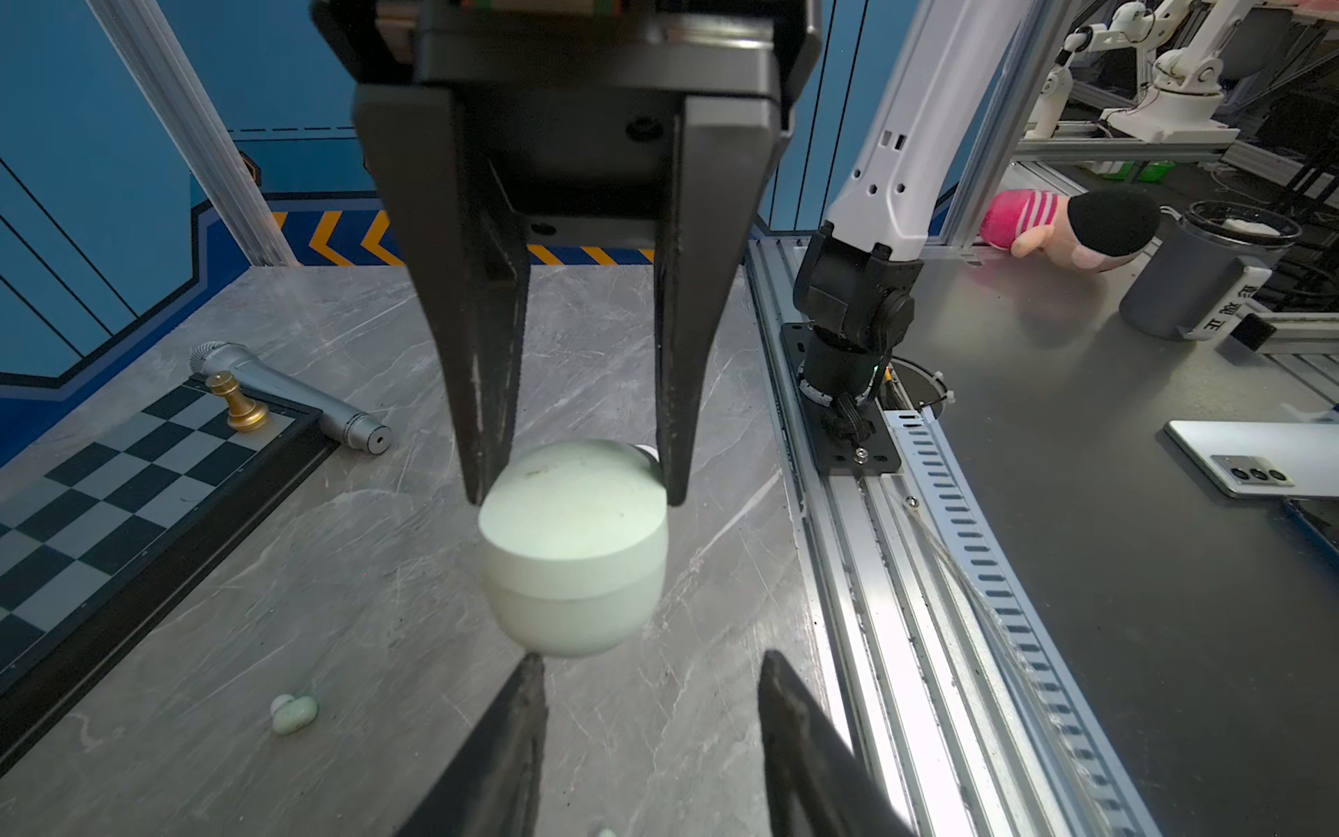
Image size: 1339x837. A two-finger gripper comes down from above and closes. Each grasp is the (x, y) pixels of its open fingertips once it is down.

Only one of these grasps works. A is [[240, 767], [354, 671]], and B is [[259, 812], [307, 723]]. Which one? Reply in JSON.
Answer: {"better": "A", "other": "finger_hits_object"}

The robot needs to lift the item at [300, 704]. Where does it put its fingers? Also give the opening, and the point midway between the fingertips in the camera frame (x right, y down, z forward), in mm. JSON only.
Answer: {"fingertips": [[268, 759], [315, 679]], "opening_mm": 39, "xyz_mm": [-214, 172, 279]}

